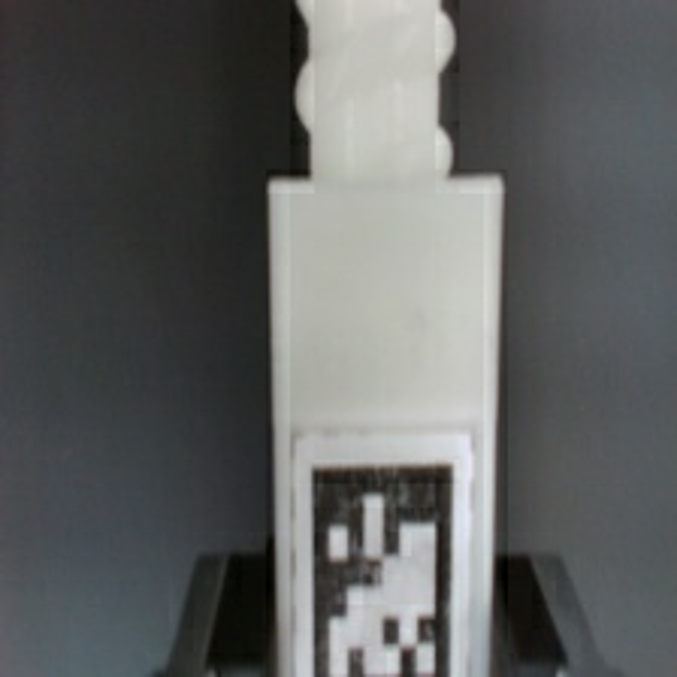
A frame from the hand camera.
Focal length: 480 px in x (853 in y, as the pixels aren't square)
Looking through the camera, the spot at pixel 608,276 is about 10.6 centimetres away.
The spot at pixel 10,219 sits 9.1 centimetres from the camera.
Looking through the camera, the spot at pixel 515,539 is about 11.1 centimetres away.
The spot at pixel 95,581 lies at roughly 10.3 centimetres from the camera.
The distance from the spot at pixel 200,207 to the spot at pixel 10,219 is 3.5 centimetres.
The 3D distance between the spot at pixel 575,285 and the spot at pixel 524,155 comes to 2.1 centimetres.
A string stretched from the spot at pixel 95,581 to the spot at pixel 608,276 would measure 11.8 centimetres.
